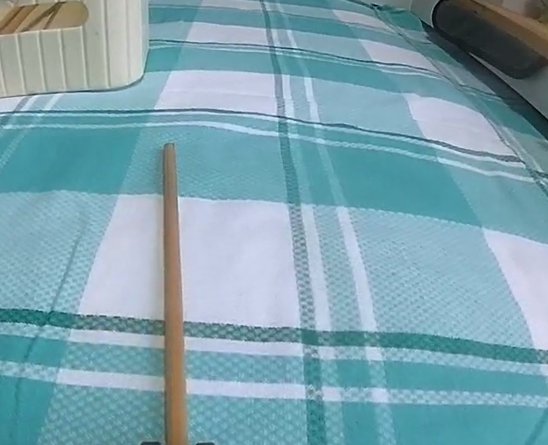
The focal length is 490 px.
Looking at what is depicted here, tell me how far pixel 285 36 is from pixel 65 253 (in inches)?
14.88

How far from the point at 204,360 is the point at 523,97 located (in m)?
0.436

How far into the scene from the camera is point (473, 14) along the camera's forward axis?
52.1 centimetres

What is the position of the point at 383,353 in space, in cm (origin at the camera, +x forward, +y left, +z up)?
(15.9, -3.8, -4.3)

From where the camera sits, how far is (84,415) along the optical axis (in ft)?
0.397

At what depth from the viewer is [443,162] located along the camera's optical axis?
0.948ft

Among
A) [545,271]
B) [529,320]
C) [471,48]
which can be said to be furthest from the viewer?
[471,48]

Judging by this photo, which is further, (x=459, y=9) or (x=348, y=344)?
(x=459, y=9)

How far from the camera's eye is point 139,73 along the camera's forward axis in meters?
0.330

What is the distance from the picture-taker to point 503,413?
145mm

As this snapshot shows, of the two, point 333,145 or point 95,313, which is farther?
point 333,145

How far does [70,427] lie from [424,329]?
0.126 metres

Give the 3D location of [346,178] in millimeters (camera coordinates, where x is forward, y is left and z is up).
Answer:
(250, -38, 23)

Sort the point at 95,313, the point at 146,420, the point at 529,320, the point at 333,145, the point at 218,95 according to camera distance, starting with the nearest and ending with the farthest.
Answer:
the point at 146,420
the point at 95,313
the point at 529,320
the point at 333,145
the point at 218,95

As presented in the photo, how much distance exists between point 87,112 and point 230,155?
0.336ft

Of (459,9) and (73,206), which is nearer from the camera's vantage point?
(73,206)

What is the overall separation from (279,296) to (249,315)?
0.050 feet

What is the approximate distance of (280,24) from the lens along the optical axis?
0.523 m

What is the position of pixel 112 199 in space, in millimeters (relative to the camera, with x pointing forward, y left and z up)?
(209, 71, 12)

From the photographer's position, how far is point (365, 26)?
587 mm

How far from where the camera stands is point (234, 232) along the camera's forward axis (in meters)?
0.200

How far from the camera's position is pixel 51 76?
29.9cm

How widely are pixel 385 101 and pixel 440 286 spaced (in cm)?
20.3
